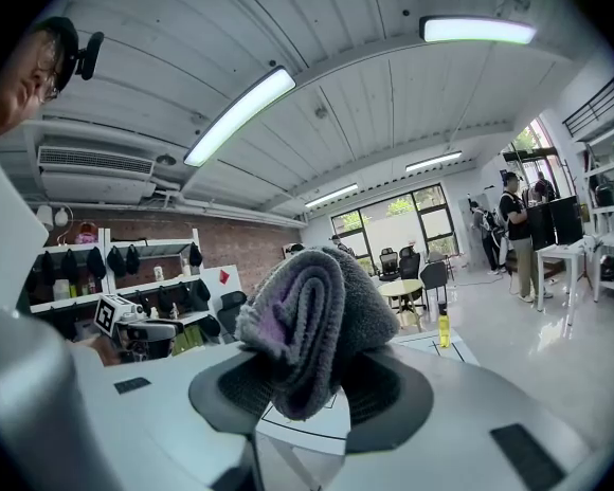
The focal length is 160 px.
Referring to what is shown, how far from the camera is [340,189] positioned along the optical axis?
321.2 cm

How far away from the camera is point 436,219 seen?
394.0 centimetres

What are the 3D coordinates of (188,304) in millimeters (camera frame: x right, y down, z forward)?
(-1278, 615, 1441)

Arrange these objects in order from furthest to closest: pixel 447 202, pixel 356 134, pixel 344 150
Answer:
pixel 447 202, pixel 344 150, pixel 356 134

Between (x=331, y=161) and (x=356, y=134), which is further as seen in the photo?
(x=331, y=161)

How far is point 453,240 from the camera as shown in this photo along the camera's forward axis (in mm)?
3688

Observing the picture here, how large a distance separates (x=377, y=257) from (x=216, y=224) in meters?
4.41

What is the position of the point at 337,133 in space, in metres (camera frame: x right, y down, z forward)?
(0.426, -1.620, 2.060)

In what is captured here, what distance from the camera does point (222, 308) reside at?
166.9cm

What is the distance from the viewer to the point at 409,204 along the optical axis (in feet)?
14.10

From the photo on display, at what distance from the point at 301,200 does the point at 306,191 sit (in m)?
0.90

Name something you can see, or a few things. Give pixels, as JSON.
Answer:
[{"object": "cloth", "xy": [307, 302]}]

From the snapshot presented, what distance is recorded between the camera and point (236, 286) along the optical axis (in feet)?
7.03

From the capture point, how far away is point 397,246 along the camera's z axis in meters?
4.47

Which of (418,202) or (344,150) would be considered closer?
(344,150)

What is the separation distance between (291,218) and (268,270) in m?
2.21

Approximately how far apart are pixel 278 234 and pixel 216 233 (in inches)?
77.68

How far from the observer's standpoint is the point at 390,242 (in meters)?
4.57
